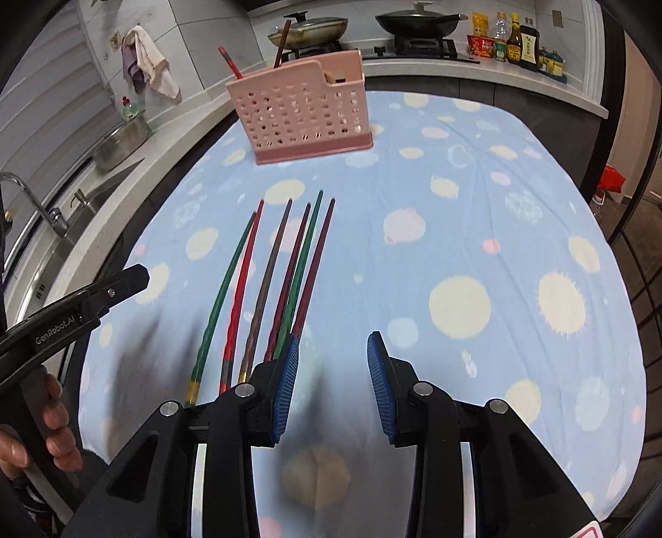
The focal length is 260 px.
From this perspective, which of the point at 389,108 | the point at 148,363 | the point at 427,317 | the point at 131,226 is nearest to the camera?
the point at 427,317

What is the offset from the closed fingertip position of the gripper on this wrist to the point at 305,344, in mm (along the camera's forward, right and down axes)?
(59, -22, 14)

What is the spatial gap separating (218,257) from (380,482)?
0.258 meters

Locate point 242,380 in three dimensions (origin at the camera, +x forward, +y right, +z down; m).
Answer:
(0.177, -0.069, 0.079)

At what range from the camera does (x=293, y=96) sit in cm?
26.9

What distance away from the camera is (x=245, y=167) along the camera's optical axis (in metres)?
0.368

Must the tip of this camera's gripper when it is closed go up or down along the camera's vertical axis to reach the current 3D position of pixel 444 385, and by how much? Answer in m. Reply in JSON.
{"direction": "down", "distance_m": 0.036}

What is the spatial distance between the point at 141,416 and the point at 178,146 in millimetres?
529

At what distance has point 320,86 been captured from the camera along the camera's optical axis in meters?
0.256

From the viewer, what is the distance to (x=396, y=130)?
35.6 centimetres

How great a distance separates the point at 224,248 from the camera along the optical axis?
0.267 metres

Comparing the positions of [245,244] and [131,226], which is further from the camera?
[131,226]

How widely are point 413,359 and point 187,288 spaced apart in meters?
0.233

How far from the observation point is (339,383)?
0.549 feet

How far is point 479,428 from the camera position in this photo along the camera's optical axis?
0.062 m

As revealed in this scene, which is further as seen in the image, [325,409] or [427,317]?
[427,317]

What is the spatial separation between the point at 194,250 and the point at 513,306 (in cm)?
33.6

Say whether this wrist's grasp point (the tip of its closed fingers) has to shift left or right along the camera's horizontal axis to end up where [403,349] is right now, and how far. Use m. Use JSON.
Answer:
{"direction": "right", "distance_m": 0.049}

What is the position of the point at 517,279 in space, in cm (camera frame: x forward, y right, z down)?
(18.1, 16.1, 0.1)

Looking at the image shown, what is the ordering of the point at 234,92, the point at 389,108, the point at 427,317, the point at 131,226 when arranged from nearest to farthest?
the point at 427,317
the point at 234,92
the point at 131,226
the point at 389,108

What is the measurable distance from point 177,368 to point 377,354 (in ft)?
0.632

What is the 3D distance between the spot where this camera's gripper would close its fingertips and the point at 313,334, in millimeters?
65

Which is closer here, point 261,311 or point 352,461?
point 352,461

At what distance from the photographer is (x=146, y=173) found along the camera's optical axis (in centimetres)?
37.1

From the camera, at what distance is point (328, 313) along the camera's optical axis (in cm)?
20.0

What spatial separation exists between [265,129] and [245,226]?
157mm

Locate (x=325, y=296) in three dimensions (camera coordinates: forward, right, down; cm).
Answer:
(20.9, -0.5, 1.5)
